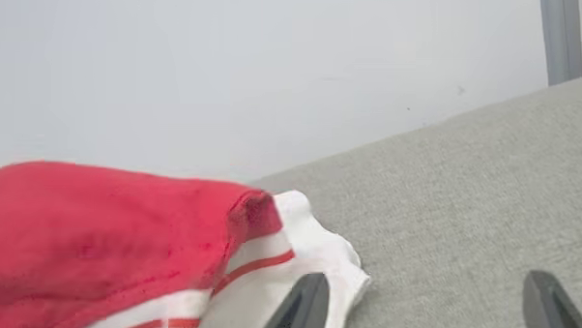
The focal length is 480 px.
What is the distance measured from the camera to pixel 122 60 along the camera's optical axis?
0.53 m

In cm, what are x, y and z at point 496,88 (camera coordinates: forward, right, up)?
(51.5, 23.1, 8.8)

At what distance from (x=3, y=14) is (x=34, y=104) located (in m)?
0.09

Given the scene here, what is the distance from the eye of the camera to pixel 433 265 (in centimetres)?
21.6

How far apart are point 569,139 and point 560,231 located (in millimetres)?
92

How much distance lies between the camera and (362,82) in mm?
524

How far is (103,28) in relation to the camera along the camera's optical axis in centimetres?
51.8

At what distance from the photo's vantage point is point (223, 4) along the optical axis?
0.50 meters

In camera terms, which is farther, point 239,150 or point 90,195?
point 239,150

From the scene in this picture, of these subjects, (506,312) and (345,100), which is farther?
(345,100)

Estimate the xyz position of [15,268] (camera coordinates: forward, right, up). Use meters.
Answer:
(0.179, -0.089, -0.035)

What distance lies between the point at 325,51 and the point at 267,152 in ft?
0.43

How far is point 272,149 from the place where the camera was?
56.4 centimetres

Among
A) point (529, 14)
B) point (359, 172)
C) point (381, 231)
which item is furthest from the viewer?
point (529, 14)

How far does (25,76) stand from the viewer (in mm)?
543

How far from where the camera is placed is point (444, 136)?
334mm

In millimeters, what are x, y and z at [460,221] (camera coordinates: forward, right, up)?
(236, 87, -29)

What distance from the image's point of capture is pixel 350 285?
202 mm

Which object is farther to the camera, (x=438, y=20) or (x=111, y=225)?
(x=438, y=20)

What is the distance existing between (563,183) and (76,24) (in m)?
0.47

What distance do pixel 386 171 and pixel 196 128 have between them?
29.4 cm

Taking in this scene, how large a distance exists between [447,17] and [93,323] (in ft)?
1.44

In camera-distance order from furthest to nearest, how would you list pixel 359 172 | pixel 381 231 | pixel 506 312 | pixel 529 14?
pixel 529 14 → pixel 359 172 → pixel 381 231 → pixel 506 312
